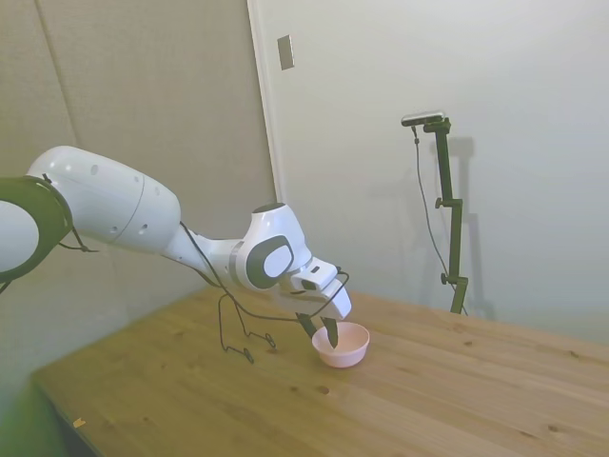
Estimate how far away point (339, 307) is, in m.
0.72
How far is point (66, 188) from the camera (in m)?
0.43
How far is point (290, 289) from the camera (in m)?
0.76
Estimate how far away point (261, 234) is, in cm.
67.8
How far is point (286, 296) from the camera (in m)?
0.82
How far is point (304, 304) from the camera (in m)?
0.79
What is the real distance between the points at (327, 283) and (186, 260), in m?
0.27
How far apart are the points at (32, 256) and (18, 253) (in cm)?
1.4
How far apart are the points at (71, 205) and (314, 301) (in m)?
0.47
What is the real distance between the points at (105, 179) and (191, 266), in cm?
27.2
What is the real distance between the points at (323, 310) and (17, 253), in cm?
53.2
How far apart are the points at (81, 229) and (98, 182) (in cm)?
6.5
